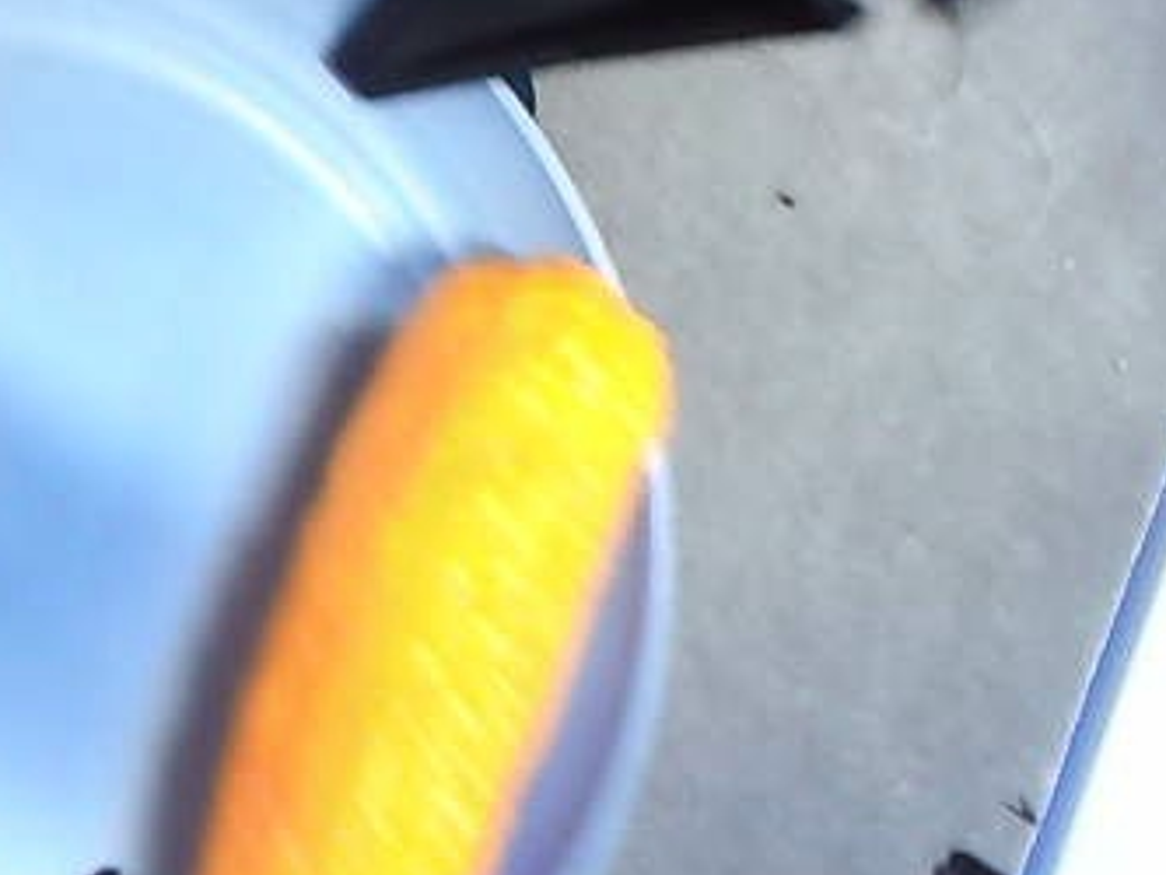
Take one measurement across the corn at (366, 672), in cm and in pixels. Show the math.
Physical size ≈ 5.3 cm
Opposite edges: (261, 632), (549, 743)
Apparent size = sqrt((549 - 261)^2 + (743 - 632)^2) = 309 px
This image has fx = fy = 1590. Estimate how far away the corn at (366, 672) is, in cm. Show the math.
Distance from the camera = focal length * physical size / apparent size = 1590 * 5.3 / 309 = 27.3 cm
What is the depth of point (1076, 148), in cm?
44.5
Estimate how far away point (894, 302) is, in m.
0.41
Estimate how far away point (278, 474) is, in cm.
28.0
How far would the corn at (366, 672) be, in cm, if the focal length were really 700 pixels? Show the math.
Distance from the camera = focal length * physical size / apparent size = 700 * 5.3 / 309 = 12.0 cm
